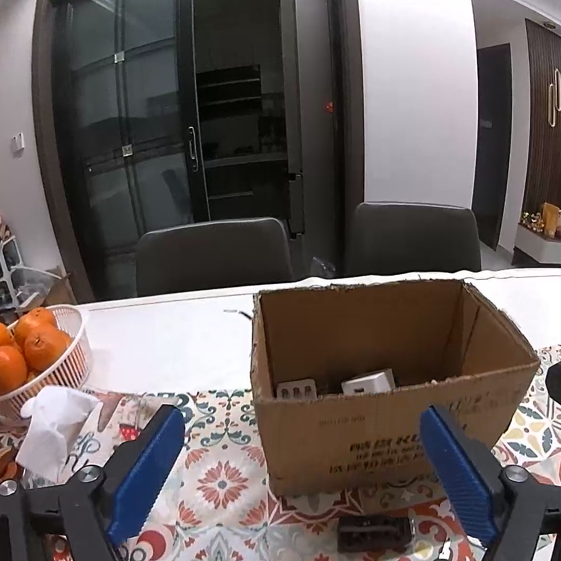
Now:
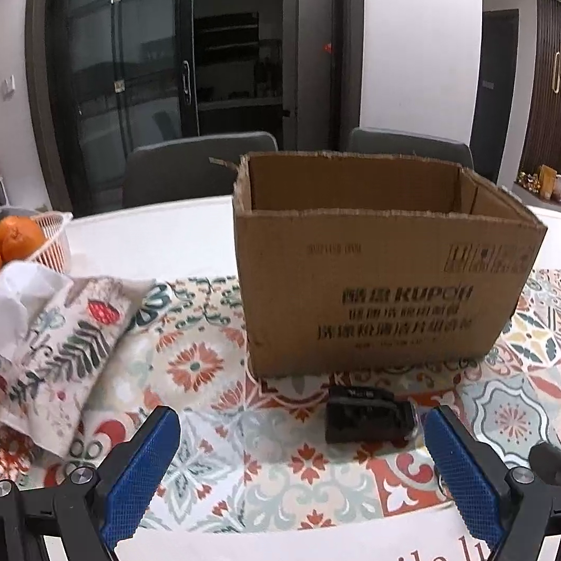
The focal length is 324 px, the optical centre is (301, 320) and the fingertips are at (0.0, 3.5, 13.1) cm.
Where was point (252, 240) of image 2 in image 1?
[270, 419]
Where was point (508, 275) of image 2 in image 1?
[500, 408]
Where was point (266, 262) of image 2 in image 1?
[283, 433]
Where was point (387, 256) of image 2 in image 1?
[388, 420]
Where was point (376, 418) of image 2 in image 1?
[379, 537]
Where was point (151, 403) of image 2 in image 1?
[185, 517]
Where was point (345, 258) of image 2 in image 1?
[352, 425]
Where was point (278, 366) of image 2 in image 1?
[296, 490]
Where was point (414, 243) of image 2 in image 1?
[412, 407]
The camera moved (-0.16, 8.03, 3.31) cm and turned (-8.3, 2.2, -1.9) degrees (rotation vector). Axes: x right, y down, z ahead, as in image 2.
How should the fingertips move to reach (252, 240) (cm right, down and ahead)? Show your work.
In image 1: (270, 419)
Lens distortion: small
Without the rotation = (270, 419) rotated by (8.3, -2.2, 1.9) degrees = (256, 369)
Disparity in y = 369 − 240 = 129 px
Pixels from centre = 369 − 320 = 49 px
Depth = (focal length × move down − pixels from centre × move ahead) ÷ disparity = (324 × 8.03 − 49 × 3.31) ÷ 129 = (2601.72 − 162.19) ÷ 129 = 2439.53 ÷ 129 = 18.9 cm
Right of the camera ≈ -3.0 cm
Down from the camera ≈ -4.8 cm
Offset = (right, down, depth) − fingertips = (-3.0, -4.8, 18.9) − (0.0, 3.5, 13.1) = (-3.0, -8.3, 5.8) cm
Between the fingers? no
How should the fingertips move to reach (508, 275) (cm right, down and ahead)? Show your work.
In image 1: (500, 408)
Lens distortion: too large to triangulate
Depth by eye ≈ 21.2 cm
Right of the camera ≈ 16.0 cm
Down from the camera ≈ -3.5 cm
Offset = (right, down, depth) − fingertips = (16.0, -3.5, 21.2) − (0.0, 3.5, 13.1) = (16.0, -7.0, 8.1) cm
Between the fingers? no
